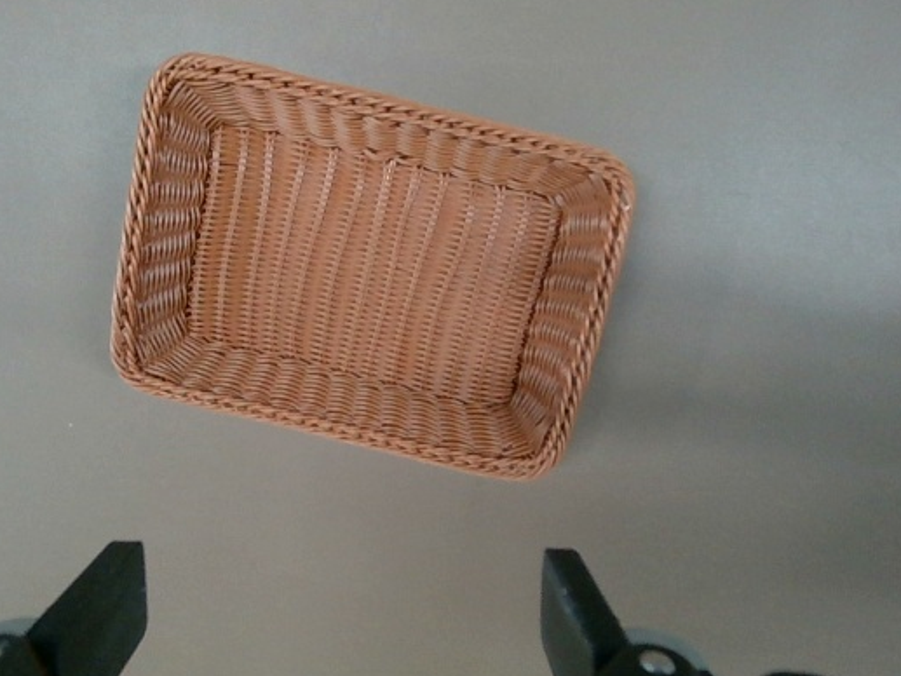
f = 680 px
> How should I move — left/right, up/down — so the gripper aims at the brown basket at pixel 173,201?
15.0 centimeters left; 12.8 centimeters up
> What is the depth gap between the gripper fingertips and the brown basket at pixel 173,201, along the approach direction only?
approx. 35.1 centimeters
